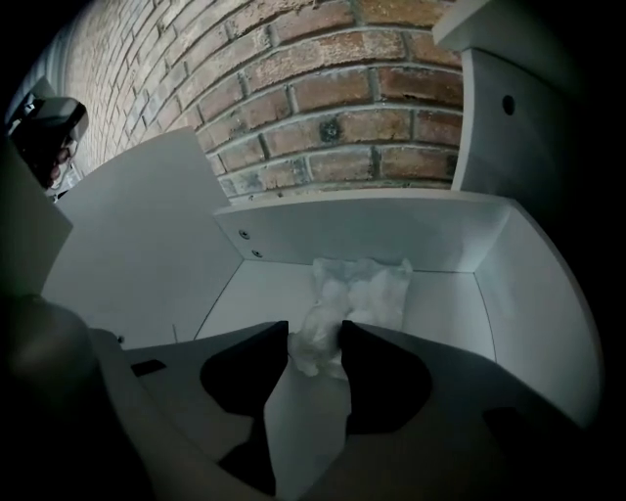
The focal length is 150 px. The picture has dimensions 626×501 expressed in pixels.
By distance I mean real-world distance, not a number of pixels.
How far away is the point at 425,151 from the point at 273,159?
25.8 cm

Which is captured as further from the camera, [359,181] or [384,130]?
[359,181]

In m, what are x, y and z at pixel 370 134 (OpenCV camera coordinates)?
(0.083, -0.172, 0.179)

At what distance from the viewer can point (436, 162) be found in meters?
0.17

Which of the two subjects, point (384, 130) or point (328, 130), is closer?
point (384, 130)

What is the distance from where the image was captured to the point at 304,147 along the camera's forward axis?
0.22 m

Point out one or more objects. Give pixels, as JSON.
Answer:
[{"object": "open white drawer", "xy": [353, 238]}]

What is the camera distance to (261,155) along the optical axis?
0.24 m

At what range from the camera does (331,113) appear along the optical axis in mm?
171

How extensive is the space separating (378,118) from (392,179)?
0.10 metres

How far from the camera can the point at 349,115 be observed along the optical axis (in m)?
0.17

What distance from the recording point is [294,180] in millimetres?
267

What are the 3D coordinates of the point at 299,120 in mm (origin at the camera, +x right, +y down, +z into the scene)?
(-22, -202, 187)

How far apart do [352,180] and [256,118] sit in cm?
19.9

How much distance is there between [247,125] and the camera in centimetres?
20.4

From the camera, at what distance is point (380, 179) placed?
0.23 m

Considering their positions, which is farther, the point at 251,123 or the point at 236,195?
the point at 236,195

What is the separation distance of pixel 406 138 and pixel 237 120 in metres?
0.28
